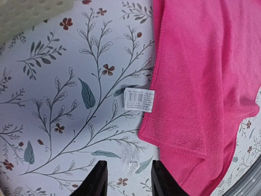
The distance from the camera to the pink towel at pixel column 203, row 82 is 17.2 centimeters.
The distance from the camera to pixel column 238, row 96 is 19.1 centimeters.
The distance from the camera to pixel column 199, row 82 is 17.2 centimeters.
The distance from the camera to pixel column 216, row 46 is 17.8 centimeters.
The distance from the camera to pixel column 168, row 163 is 16.5 centimeters.
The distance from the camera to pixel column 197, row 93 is 17.1 centimeters.
